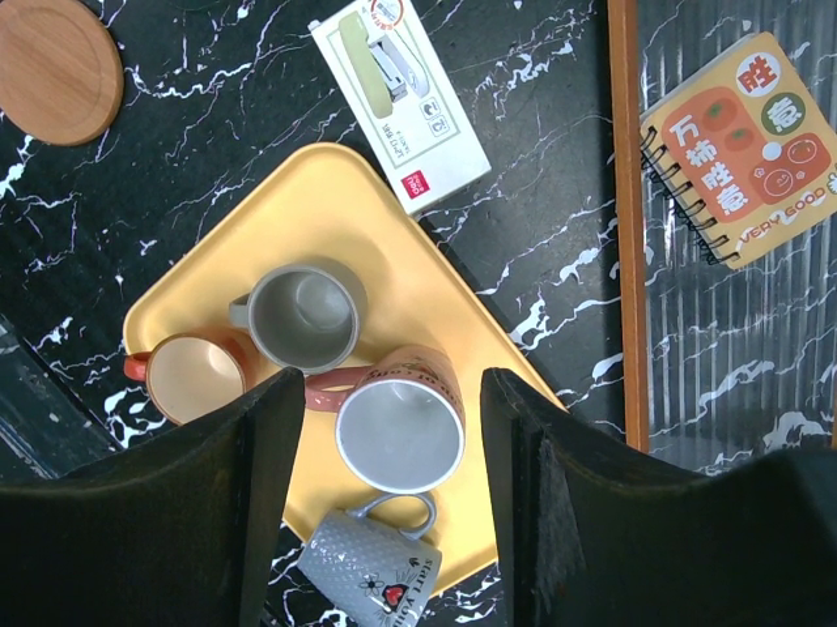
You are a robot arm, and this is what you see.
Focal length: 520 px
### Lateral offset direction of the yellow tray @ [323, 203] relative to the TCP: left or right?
Left

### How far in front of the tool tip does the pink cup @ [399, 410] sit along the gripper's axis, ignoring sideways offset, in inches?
3.2 inches

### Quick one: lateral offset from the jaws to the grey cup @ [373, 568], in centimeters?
2.2 centimeters left

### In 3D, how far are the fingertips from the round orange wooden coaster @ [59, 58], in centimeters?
32.6 centimeters

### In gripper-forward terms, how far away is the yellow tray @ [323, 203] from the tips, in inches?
7.2 inches

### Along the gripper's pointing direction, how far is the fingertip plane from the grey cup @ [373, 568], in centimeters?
0.6 centimeters

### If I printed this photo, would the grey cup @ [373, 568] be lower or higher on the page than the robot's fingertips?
Lower

